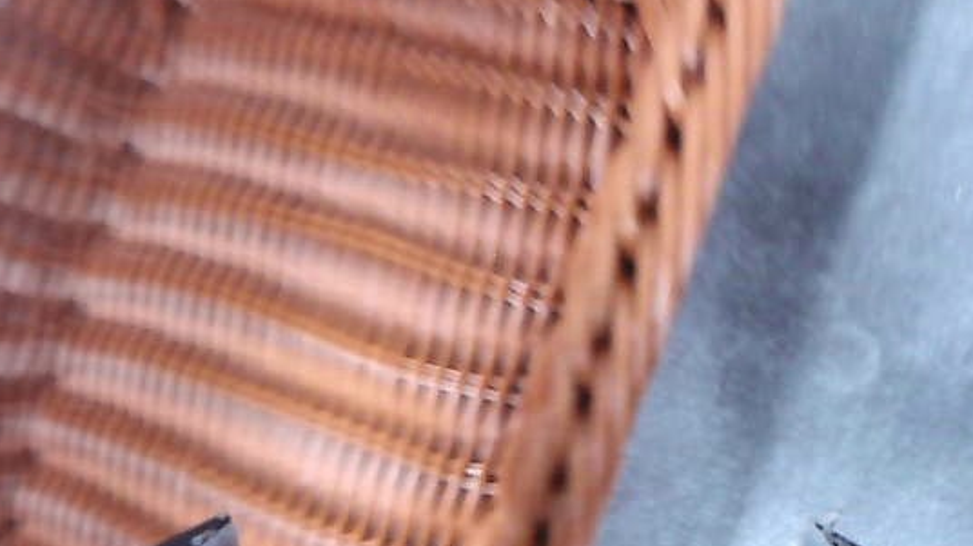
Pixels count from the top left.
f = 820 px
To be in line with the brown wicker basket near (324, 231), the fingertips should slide 0.053 metres to the left.
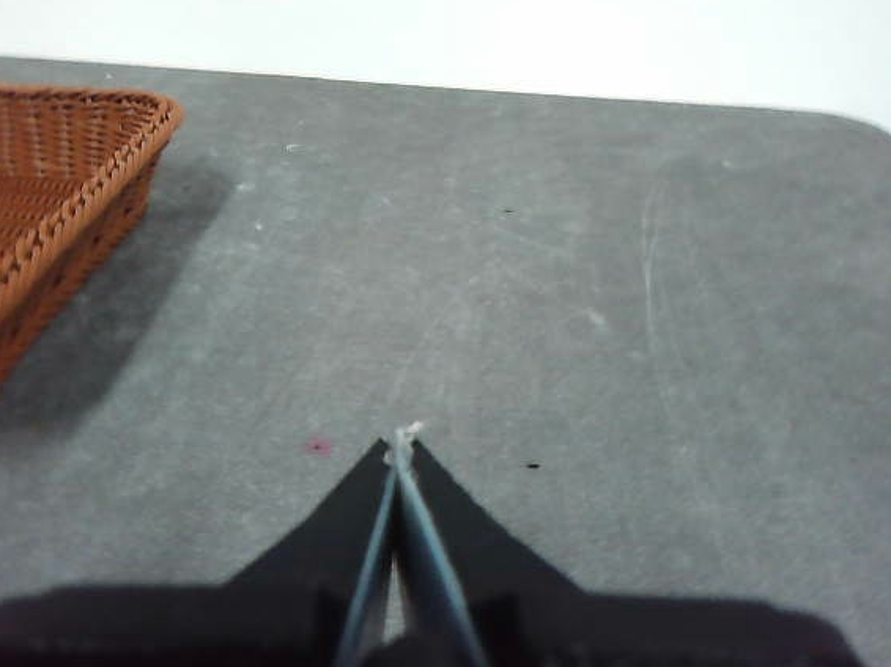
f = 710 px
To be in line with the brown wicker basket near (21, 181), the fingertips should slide 0.251 metres to the left.
